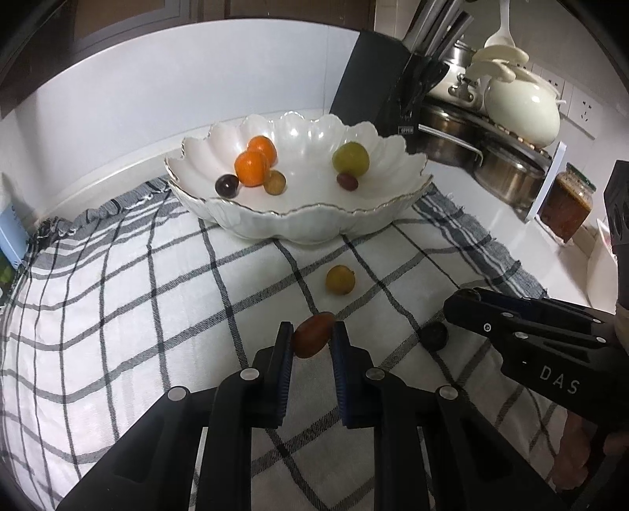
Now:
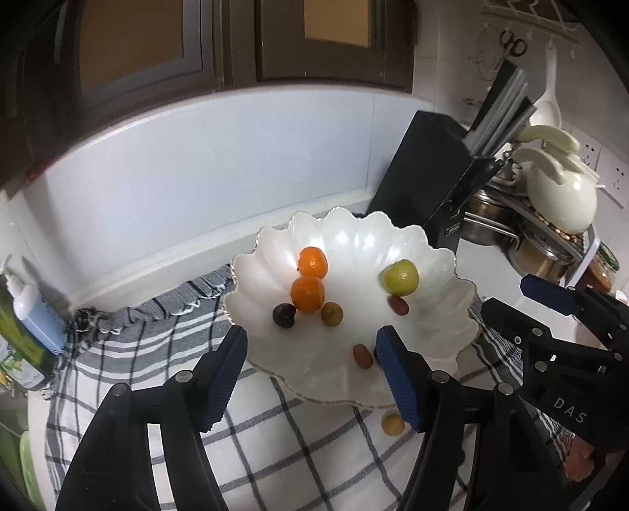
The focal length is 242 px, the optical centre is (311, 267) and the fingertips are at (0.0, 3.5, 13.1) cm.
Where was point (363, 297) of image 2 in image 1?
[312, 176]
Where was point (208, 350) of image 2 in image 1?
[150, 228]
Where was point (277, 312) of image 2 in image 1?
[219, 182]
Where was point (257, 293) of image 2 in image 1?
[203, 169]
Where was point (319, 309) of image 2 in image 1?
[263, 183]
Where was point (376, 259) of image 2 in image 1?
[328, 151]
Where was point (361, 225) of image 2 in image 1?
[313, 125]
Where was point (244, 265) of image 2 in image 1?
[194, 145]
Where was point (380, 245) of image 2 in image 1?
[332, 138]
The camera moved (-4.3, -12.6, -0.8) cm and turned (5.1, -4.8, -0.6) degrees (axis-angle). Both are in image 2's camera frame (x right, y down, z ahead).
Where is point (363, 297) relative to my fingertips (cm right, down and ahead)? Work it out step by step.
In image 1: (312, 176)
Lens distortion: small
Corrected for the turn = (312, 176) rotated by (-5.1, 4.8, 0.6) degrees = (333, 200)
Parallax in y = 200 − 297 = -97 px
Pixels from centre = 200 − 267 = -67 px
Depth = (focal length × move down − pixels from centre × move ahead) / parallax = (242 × (-12.6) − (-67) × (-0.8)) / (-97) = (-3049.2 − 53.6) / (-97) = -3102.8 / (-97) = 32.0 cm
Right of the camera ≈ 7.0 cm
Down from the camera ≈ 4.1 cm
From the fingertips = (right, down, depth) − fingertips = (7.0, 4.1, 32.0) − (0.0, 3.5, 13.1) = (7.0, 0.6, 18.9) cm
Is that point where the fingertips would close? no
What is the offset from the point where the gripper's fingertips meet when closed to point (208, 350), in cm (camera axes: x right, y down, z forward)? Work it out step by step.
In image 1: (150, 228)
Lens distortion: too large to triangulate
Estimated depth ≈ 26.0 cm
Right of the camera ≈ -12.5 cm
Down from the camera ≈ 9.9 cm
From the fingertips = (right, down, depth) − fingertips = (-12.5, 9.9, 26.0) − (0.0, 3.5, 13.1) = (-12.5, 6.4, 12.9) cm
Is that point where the fingertips would close? no
